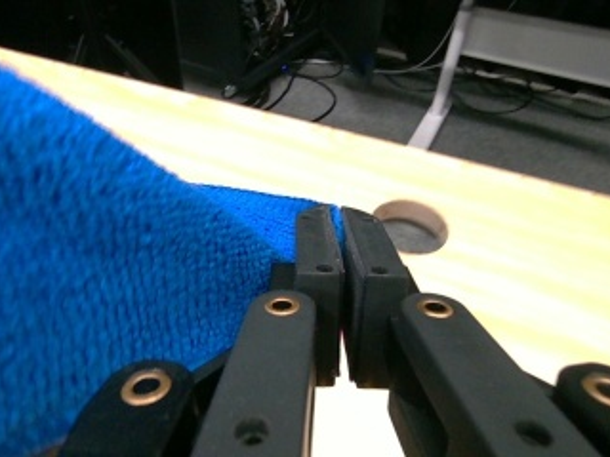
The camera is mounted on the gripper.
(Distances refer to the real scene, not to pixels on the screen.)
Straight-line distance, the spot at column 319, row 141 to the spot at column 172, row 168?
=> 115 millimeters.
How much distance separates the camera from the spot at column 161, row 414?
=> 53 millimeters.
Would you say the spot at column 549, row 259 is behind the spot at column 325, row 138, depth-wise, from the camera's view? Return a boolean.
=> False
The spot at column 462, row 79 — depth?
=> 1739 millimeters.
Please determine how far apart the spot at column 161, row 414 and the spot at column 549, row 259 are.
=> 257 millimeters.
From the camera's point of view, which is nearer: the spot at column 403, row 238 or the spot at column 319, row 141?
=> The spot at column 403, row 238.
